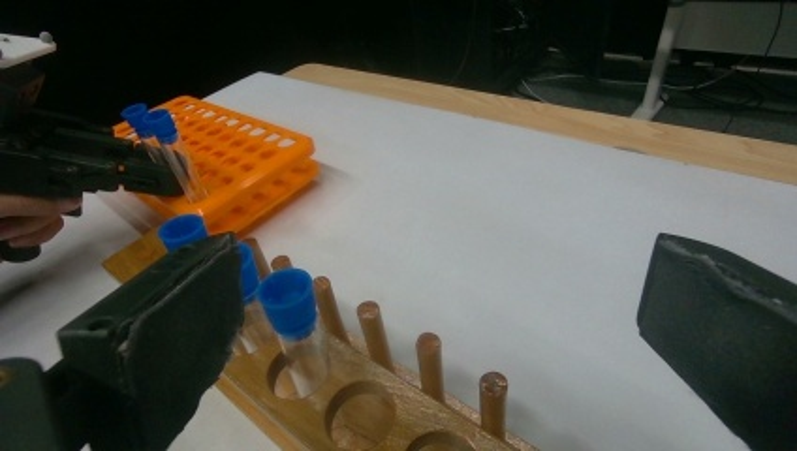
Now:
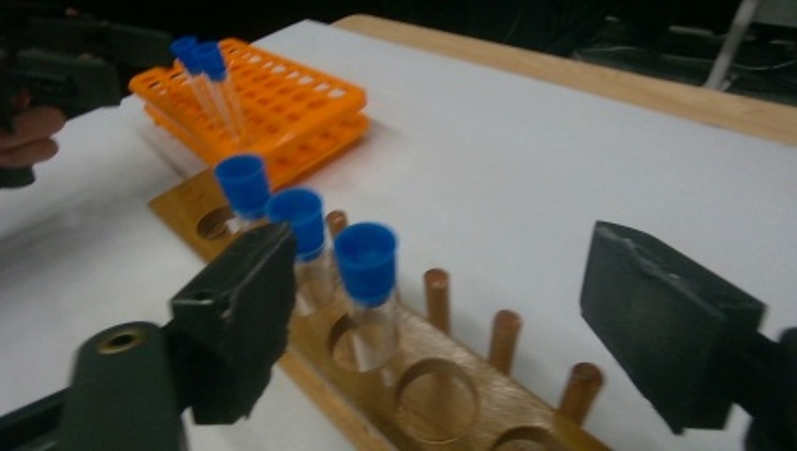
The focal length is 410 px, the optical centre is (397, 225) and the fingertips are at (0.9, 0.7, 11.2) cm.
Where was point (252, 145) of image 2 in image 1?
[206, 198]
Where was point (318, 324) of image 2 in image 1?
[259, 360]
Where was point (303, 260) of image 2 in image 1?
[241, 304]
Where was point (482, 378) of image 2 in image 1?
[400, 394]
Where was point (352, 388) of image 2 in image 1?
[287, 414]
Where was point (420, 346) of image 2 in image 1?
[348, 371]
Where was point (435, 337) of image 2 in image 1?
[362, 362]
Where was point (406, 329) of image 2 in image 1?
[336, 358]
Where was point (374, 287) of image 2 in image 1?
[296, 323]
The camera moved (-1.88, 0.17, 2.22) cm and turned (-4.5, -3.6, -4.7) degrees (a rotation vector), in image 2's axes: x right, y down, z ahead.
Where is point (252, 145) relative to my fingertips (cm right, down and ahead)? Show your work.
In image 1: (206, 198)
Lens distortion: small, but the parallax is too slight for a reliable depth
Estimated depth: about 29.2 cm
Right of the camera = (x - centre x) * depth / focal length = (252 - 397) * 29.2 / 410 = -10.3 cm
Down from the camera = (y - centre y) * depth / focal length = (145 - 225) * 29.2 / 410 = -5.7 cm
From the fingertips = (right, down, depth) - fingertips = (-10.3, -5.7, 29.2) - (0.9, 0.7, 11.2) = (-11.2, -6.4, 18.0) cm
Is that point where the fingertips would close? no
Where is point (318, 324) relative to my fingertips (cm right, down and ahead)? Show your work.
In image 1: (259, 360)
Lens distortion: small
Without the rotation = (259, 360) rotated by (4.5, 3.6, 4.7) degrees = (281, 313)
Disparity in x = 281 - 318 = -37 px
Pixels from centre = 281 - 397 = -116 px
Depth = (focal length * move right - pixels from centre * move ahead) / disparity = (410 * (-1.88) - (-116) * 2.22) / (-37) = (-770.8 - (-257.52)) / (-37) = -513.28 / (-37) = 13.9 cm
Right of the camera = (x - centre x) * depth / focal length = (318 - 397) * 13.9 / 410 = -2.7 cm
Down from the camera = (y - centre y) * depth / focal length = (324 - 225) * 13.9 / 410 = 3.4 cm
From the fingertips = (right, down, depth) - fingertips = (-2.7, 3.4, 13.9) - (0.9, 0.7, 11.2) = (-3.6, 2.7, 2.7) cm
Is that point where the fingertips would close? no
